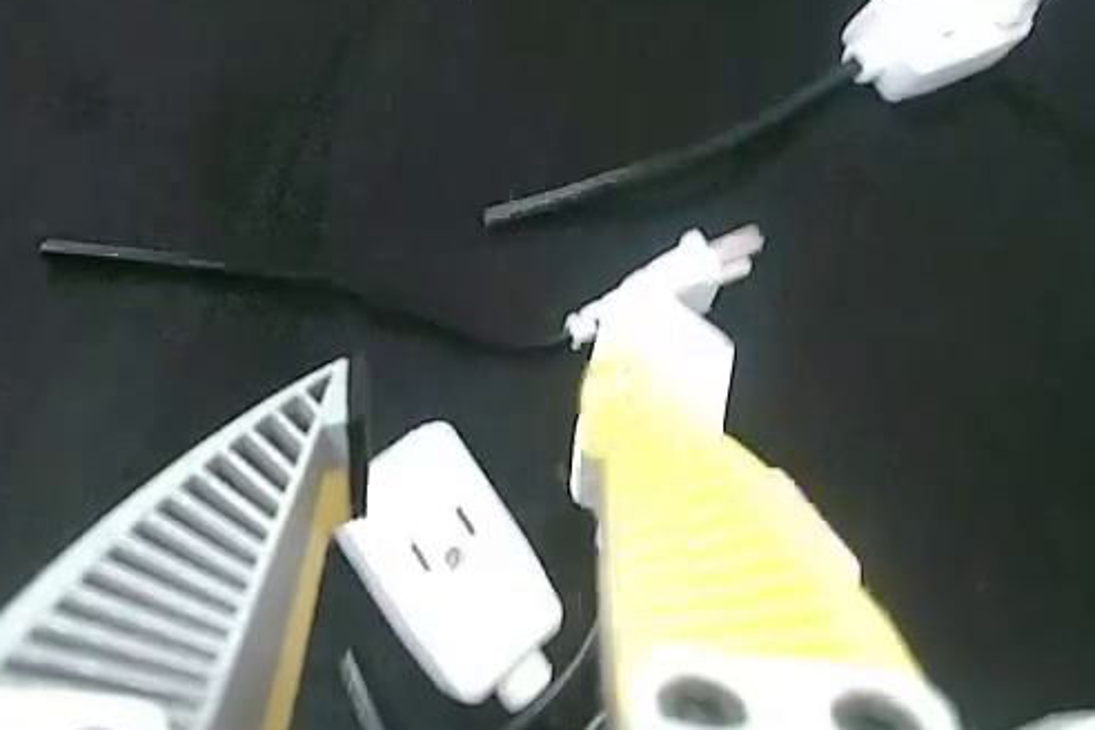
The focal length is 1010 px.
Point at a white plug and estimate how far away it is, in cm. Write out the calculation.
Location: (435, 548)
Opposite edges: (377, 456), (533, 697)
Apparent span = √((533 − 377)² + (697 − 456)²) = 287 px
Physical span ≈ 5.7 cm
Distance = focal length × physical span / apparent span = 1010 × 5.7 / 287 = 20.1 cm
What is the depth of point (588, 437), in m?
0.107
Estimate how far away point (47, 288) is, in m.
0.230
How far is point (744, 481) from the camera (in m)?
0.098
